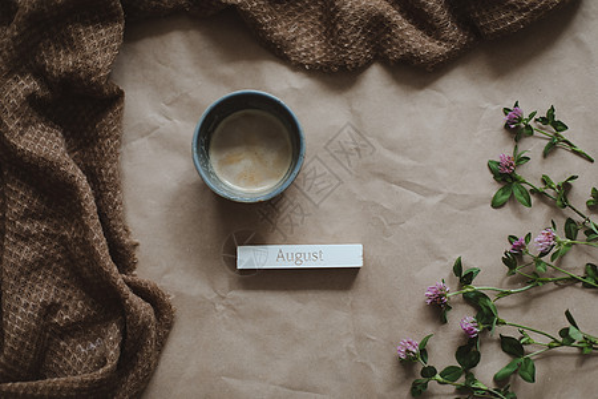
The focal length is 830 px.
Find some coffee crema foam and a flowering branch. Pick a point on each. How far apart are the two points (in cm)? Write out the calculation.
Coffee crema foam: at (250, 150), depth: about 63.6 cm
Flowering branch: at (546, 120), depth: about 63.4 cm
Difference across the image: about 22.9 cm
Depth difference = 63.6 - 63.4 = 0.2 cm
Total distance = sqrt(difference across the image^2 + depth difference^2) = sqrt(22.9^2 + 0.2^2) = 22.9 cm
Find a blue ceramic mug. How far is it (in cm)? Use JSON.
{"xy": [249, 146], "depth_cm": 63.6}
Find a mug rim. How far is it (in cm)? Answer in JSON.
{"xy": [237, 193], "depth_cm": 62.4}
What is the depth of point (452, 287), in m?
0.633
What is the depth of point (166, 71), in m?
0.641
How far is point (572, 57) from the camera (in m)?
0.642
